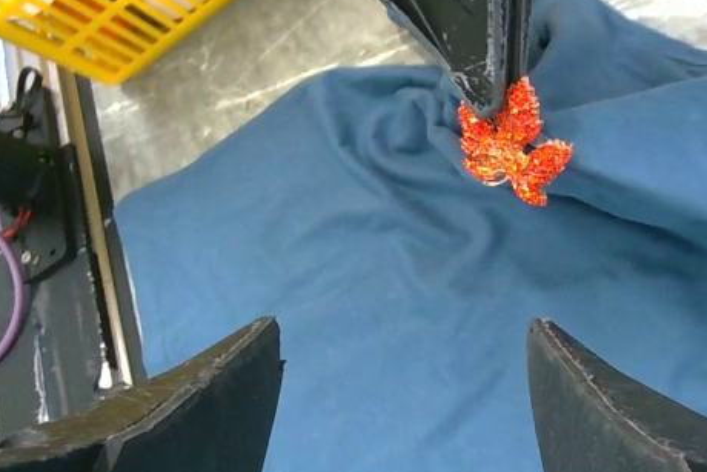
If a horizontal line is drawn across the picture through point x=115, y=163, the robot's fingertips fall below it.
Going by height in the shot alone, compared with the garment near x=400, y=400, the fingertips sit higher.
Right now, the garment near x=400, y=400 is 20.6 cm from the gripper tips.
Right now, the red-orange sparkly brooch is 9.8 cm from the gripper tips.
